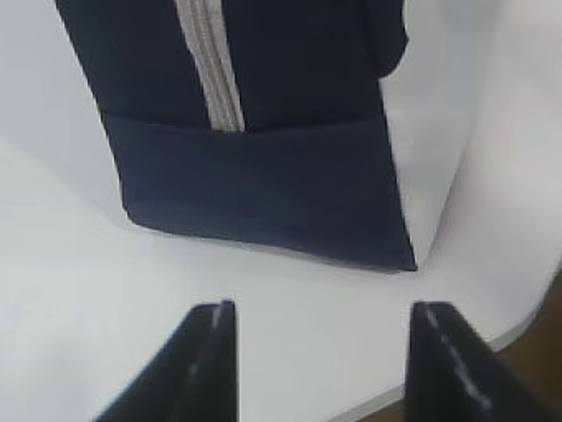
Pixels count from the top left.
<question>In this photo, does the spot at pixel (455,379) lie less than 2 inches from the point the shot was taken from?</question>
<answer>no</answer>
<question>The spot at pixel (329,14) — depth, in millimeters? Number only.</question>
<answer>238</answer>
